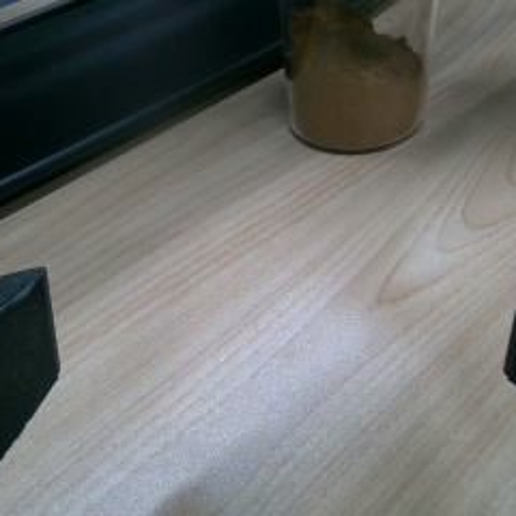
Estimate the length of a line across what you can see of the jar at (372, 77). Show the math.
Real size ≈ 7.3 cm
Edges: (287, 77), (426, 77)
Size in pixels = 426 - 287 = 139 px
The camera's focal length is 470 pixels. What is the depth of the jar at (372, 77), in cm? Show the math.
Distance from the camera = focal length · real size / size in pixels = 470 · 7.3 / 139 = 24.7 cm
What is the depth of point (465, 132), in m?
0.264
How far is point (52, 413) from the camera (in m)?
0.176
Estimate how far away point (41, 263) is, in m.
0.233
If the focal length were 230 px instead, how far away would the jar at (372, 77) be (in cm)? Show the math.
Distance from the camera = focal length · real size / size in pixels = 230 · 7.3 / 139 = 12.1 cm
